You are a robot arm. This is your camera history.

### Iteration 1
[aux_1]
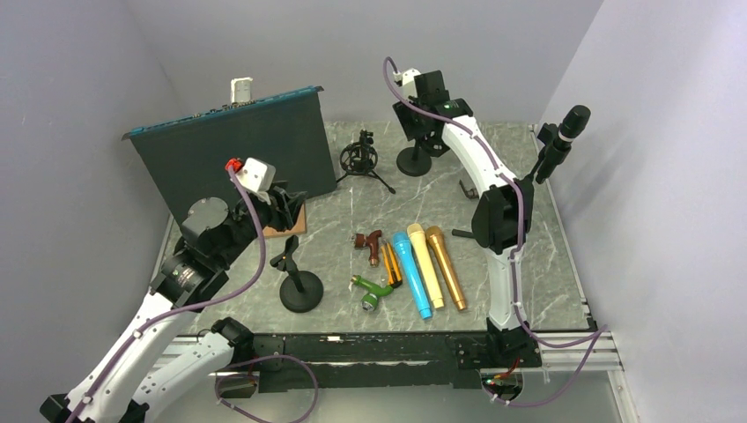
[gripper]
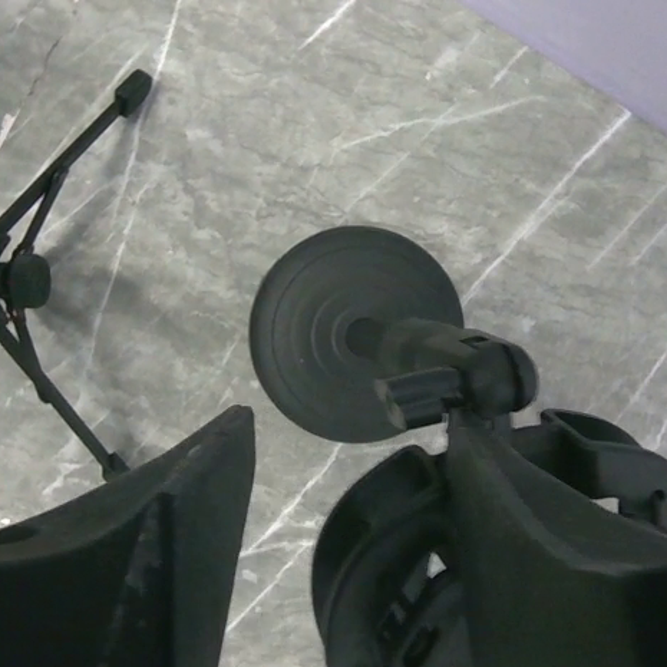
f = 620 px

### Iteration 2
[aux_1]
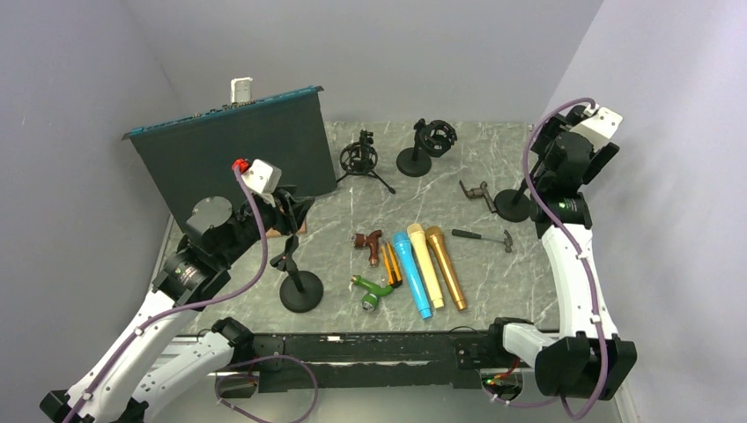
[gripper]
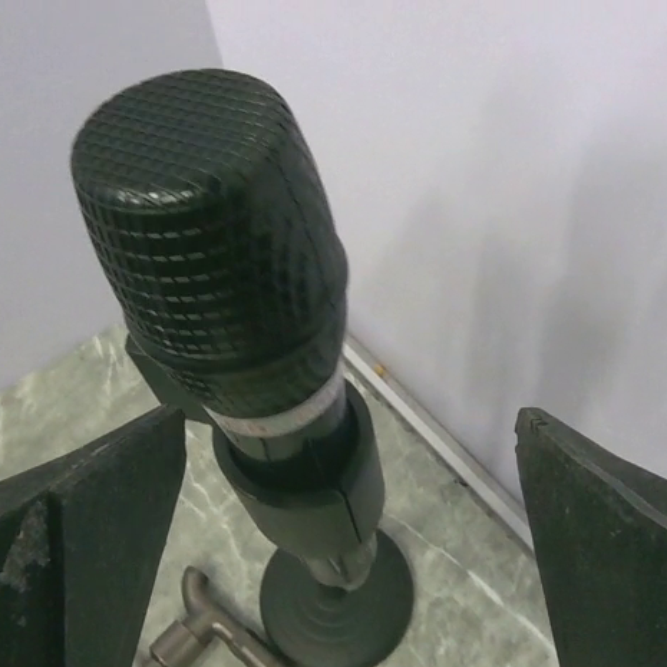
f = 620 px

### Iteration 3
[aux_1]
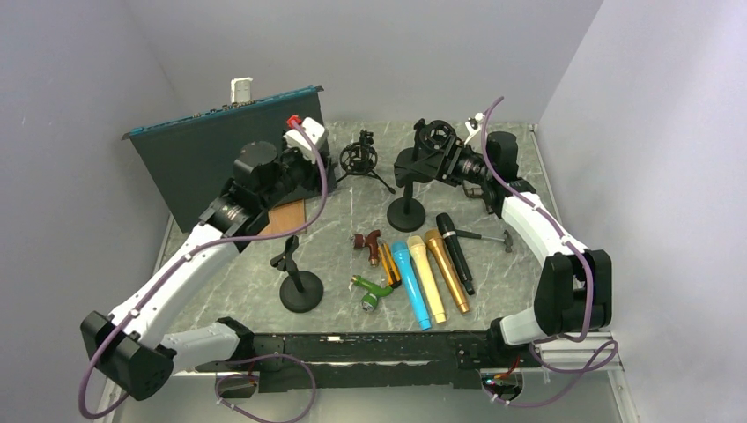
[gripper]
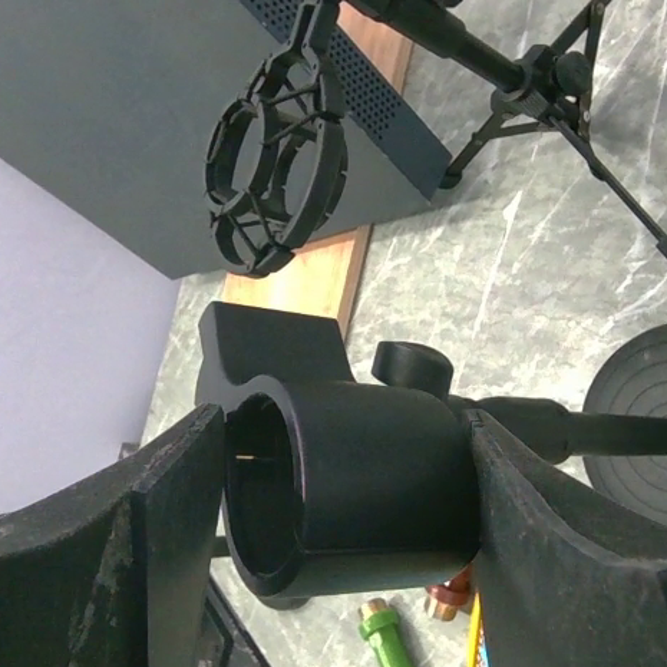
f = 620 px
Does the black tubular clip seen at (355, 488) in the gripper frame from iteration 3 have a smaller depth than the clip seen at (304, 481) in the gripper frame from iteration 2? Yes.
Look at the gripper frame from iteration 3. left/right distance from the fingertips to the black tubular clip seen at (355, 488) Right by 0.1 inches.
